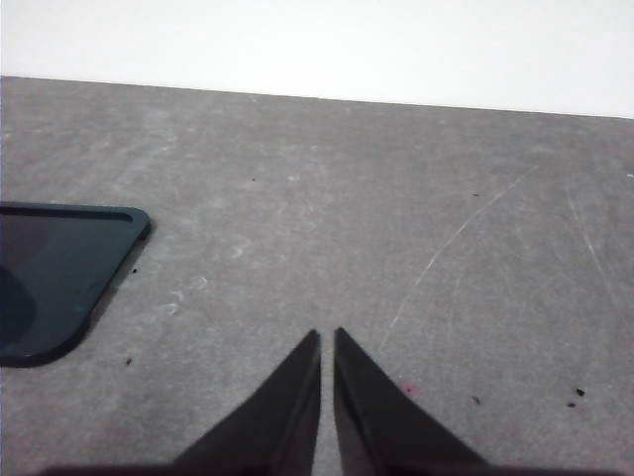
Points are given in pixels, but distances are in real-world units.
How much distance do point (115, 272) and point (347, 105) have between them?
0.457 meters

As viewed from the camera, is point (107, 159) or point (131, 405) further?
point (107, 159)

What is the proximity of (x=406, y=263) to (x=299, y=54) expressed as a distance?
434 mm

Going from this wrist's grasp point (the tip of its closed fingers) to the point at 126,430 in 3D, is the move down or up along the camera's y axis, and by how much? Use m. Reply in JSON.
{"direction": "down", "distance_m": 0.066}

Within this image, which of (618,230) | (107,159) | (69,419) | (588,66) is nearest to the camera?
(69,419)

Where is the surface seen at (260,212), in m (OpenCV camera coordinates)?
(-0.058, -0.022, 0.399)

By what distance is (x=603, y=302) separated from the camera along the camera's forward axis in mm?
324

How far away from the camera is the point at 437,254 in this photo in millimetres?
362

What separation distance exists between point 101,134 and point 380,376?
0.530 meters

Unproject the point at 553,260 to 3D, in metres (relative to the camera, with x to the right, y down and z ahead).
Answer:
(0.185, 0.019, 0.364)

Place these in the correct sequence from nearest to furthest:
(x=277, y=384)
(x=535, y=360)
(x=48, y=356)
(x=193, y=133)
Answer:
(x=277, y=384) → (x=48, y=356) → (x=535, y=360) → (x=193, y=133)

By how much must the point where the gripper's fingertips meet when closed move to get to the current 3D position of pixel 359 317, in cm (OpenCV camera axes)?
(2.2, 2.4, 17.3)

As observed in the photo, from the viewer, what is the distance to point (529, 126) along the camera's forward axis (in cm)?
63.7

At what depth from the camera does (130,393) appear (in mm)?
239

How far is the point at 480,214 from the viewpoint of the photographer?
421 millimetres

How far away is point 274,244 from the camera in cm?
36.1

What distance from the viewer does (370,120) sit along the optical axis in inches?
24.41

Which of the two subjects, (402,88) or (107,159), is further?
(402,88)

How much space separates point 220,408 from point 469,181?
352 millimetres

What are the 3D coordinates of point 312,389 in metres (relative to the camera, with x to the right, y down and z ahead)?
(-0.003, 0.033, 0.097)

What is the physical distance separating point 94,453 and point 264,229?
207 millimetres

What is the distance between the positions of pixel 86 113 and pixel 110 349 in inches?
16.80

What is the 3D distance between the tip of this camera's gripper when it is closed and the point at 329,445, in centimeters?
12.2

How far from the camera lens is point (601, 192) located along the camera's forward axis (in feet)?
1.546

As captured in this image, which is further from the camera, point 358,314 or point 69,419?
point 358,314

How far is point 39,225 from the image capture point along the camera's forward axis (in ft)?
1.170

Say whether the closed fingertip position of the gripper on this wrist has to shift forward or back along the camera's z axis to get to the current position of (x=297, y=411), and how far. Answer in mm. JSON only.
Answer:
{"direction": "back", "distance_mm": 41}
